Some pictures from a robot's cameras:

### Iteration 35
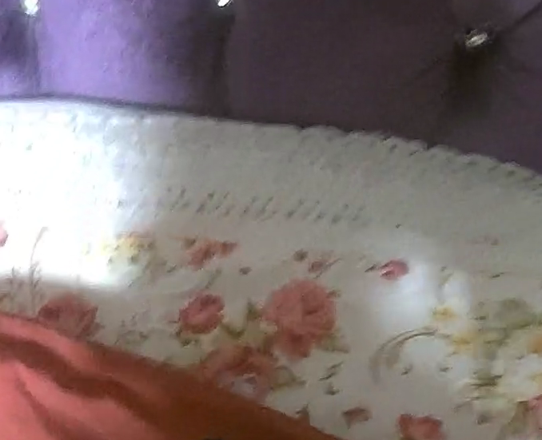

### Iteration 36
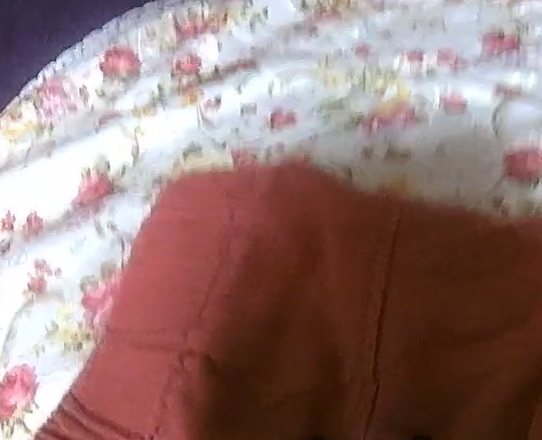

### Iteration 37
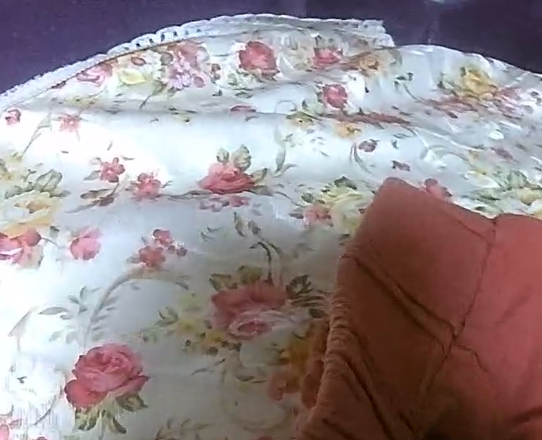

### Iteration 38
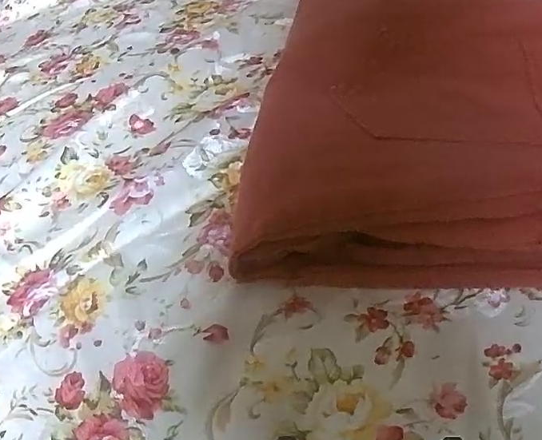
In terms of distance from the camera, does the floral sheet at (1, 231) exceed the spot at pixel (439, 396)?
yes
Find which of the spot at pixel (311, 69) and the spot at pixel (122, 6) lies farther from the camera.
the spot at pixel (122, 6)
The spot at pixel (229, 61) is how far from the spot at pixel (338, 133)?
about 13.4cm
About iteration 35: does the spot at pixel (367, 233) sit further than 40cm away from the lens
no
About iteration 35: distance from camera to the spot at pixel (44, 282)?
about 21.7cm
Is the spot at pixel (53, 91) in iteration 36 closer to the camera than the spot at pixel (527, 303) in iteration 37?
no
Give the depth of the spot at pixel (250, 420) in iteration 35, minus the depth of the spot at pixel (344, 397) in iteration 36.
3.4cm
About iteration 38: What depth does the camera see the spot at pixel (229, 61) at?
about 36.5cm
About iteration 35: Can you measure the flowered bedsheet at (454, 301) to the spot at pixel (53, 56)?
about 20.5cm
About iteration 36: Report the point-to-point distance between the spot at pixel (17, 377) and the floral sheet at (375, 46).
about 24.3cm
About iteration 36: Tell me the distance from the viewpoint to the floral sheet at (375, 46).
about 31.6cm
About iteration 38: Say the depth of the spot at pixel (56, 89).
about 38.1cm
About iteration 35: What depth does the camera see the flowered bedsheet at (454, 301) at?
about 20.2cm
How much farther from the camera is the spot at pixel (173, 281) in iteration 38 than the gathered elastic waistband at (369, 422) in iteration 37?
11.5cm
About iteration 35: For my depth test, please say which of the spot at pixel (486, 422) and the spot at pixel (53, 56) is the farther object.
the spot at pixel (53, 56)
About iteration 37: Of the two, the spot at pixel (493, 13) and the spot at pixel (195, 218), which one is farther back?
the spot at pixel (493, 13)
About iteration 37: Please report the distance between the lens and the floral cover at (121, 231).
about 21.7cm
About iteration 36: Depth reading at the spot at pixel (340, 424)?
about 14.0cm
